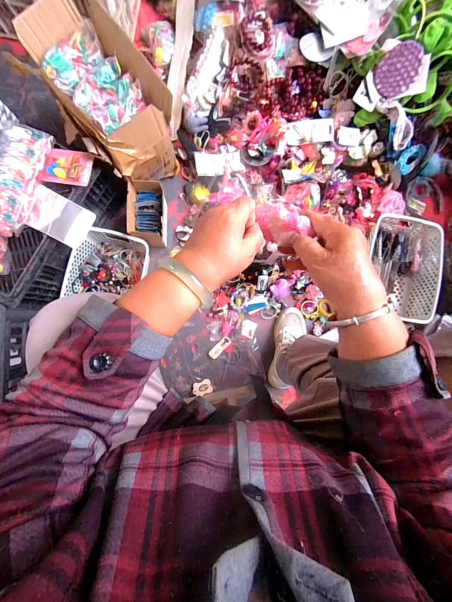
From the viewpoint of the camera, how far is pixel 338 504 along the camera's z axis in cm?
19.0

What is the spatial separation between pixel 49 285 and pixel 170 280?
1.875ft

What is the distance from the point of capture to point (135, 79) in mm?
596

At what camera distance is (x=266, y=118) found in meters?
0.750

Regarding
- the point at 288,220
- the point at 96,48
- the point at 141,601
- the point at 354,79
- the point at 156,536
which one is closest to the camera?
the point at 141,601

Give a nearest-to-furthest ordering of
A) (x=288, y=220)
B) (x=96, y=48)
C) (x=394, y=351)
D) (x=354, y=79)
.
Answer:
(x=394, y=351), (x=288, y=220), (x=96, y=48), (x=354, y=79)

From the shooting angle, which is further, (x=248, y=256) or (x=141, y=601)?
(x=248, y=256)

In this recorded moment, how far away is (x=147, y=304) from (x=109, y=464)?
0.161 meters

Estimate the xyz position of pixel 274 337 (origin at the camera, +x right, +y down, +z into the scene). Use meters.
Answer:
(0.148, 0.116, 0.792)

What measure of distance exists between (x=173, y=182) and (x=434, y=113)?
76.5 centimetres

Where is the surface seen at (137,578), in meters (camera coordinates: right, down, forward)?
(-0.054, 0.169, 0.146)

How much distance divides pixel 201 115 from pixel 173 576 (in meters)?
0.924

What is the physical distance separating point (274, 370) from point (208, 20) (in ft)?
3.235

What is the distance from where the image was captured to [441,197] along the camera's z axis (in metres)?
0.865

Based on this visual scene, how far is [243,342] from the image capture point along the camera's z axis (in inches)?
30.78

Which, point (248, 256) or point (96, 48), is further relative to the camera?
point (96, 48)

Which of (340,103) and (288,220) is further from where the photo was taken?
(340,103)

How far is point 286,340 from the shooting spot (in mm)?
732

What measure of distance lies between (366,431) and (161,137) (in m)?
0.694

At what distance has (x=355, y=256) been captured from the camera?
248mm

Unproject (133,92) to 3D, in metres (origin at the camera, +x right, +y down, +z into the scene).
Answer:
(-0.206, -0.460, 0.588)

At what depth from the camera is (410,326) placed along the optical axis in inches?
30.32

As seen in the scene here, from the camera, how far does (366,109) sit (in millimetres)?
721
